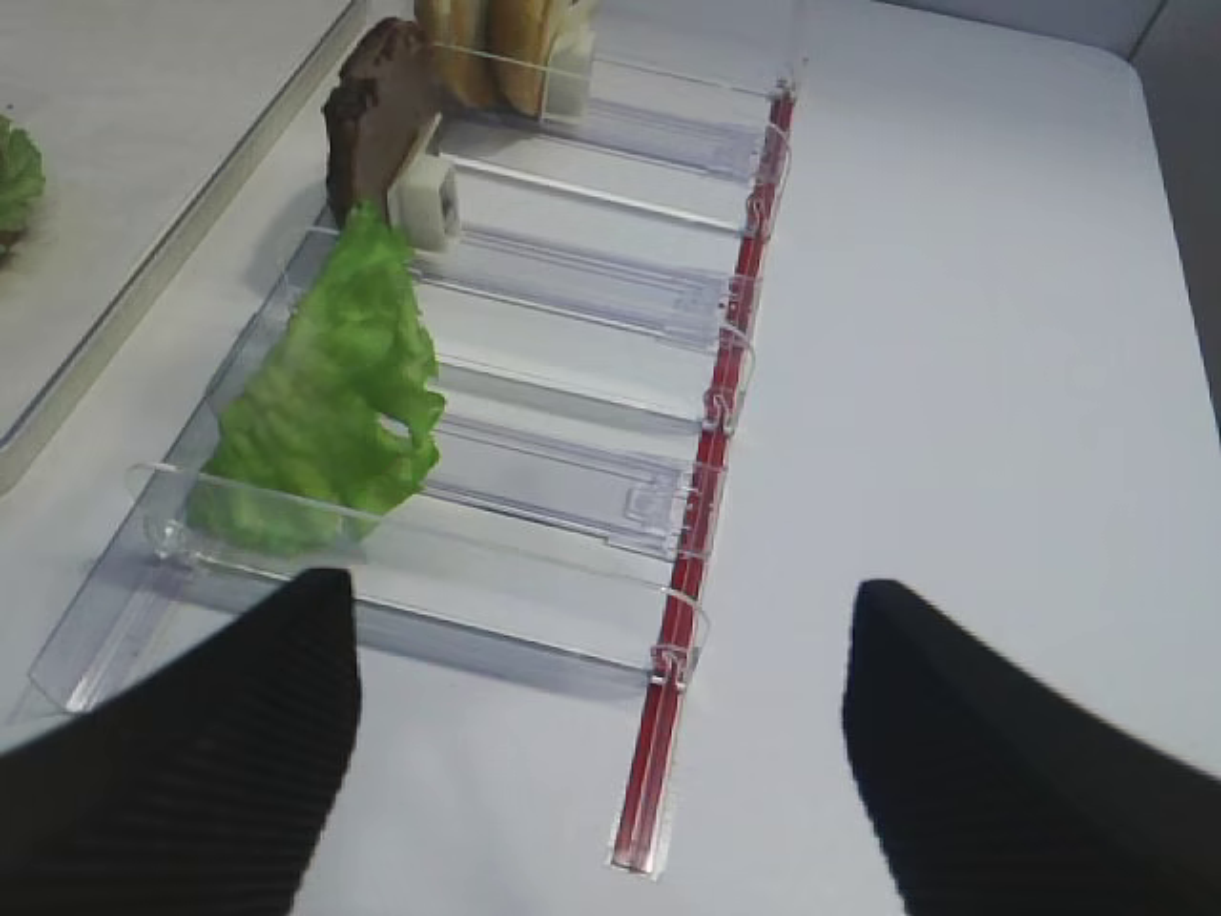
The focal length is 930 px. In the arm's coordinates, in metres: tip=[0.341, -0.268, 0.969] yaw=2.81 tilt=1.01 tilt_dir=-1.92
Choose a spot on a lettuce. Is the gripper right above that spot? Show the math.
Lettuce: at (308, 434)
Where the gripper would land: (589, 881)
Offset right in the image ≈ -0.089 m
Offset up in the image ≈ 0.116 m
Image right, in the arm's axes = (cos(yaw), sin(yaw)) = (cos(2.81), sin(2.81)) = (-0.946, 0.326)
Image up, in the arm's axes = (-sin(yaw), cos(yaw)) = (-0.326, -0.946)
Move = offset right × image right + offset up × image up = -0.089 × (-0.946, 0.326) + 0.116 × (-0.326, -0.946) = (0.046, -0.139) m
Target = tip + move = (0.341, -0.268) + (0.046, -0.139) = (0.387, -0.407) m
Length of the move = √(0.046² + (-0.139)²) = 0.146 m
Lined up (within 0.02 m)? 0.146 ≥ 0.02, so no
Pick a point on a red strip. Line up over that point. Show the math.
Red strip: at (662, 701)
Where the gripper would land: (589, 881)
Offset right in the image ≈ 0.022 m
Offset up in the image ≈ 0.052 m
Image right, in the arm's axes = (cos(yaw), sin(yaw)) = (cos(2.81), sin(2.81)) = (-0.946, 0.326)
Image up, in the arm's axes = (-sin(yaw), cos(yaw)) = (-0.326, -0.946)
Move = offset right × image right + offset up × image up = 0.022 × (-0.946, 0.326) + 0.052 × (-0.326, -0.946) = (-0.038, -0.042) m
Target = tip + move = (0.341, -0.268) + (-0.038, -0.042) = (0.303, -0.310) m
Length of the move = √((-0.038)² + (-0.042)²) = 0.057 m
Lined up before moving (within 0.02 m)? 0.057 ≥ 0.02, so no
